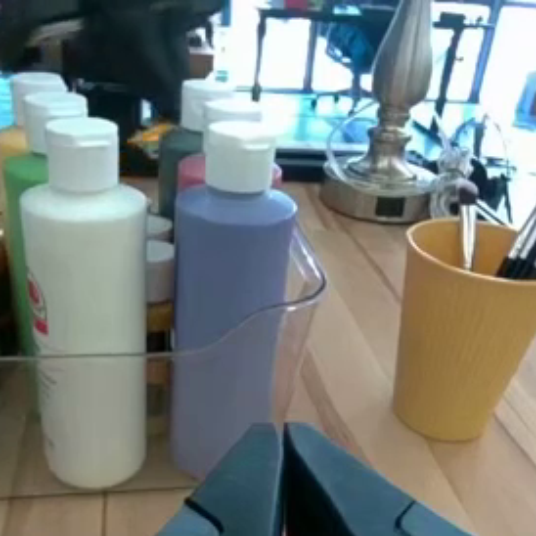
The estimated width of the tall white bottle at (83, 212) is 0.045 m.
